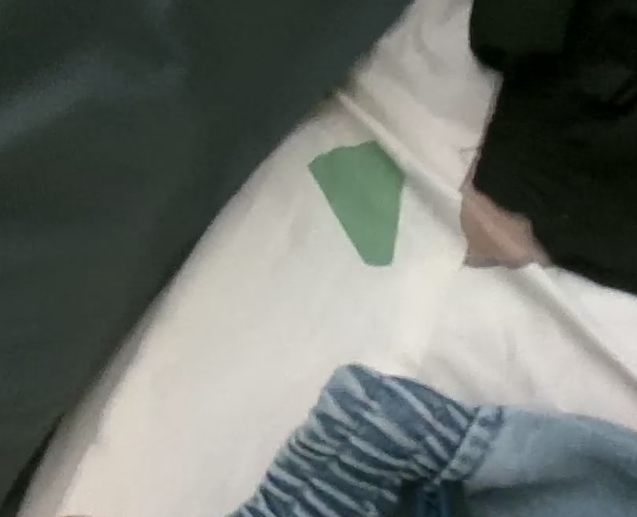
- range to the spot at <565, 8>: 18.9 cm
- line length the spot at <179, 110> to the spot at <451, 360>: 13.3 cm
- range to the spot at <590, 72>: 20.2 cm
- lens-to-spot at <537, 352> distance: 19.2 cm
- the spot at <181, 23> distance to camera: 18.6 cm
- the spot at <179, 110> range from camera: 20.6 cm
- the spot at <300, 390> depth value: 20.4 cm
